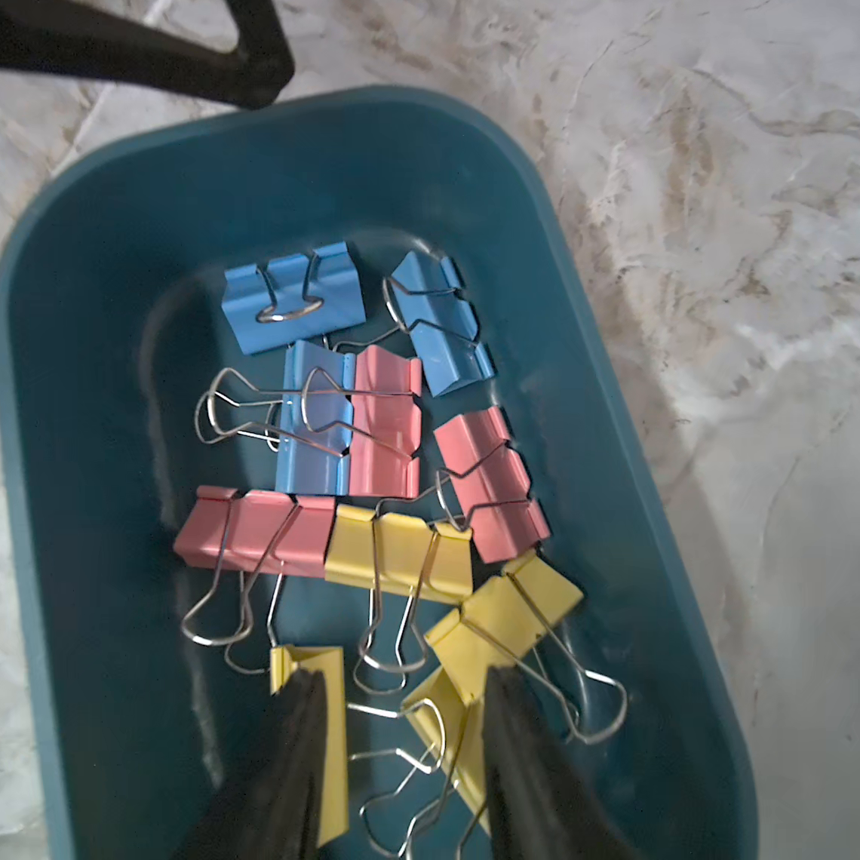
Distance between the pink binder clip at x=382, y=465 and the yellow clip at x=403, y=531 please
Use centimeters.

2.3 cm

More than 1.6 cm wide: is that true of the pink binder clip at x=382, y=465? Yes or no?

yes

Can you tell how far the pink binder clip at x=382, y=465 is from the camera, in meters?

0.188 m

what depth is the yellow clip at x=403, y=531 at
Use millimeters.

185 mm

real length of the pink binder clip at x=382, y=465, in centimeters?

5.2 cm

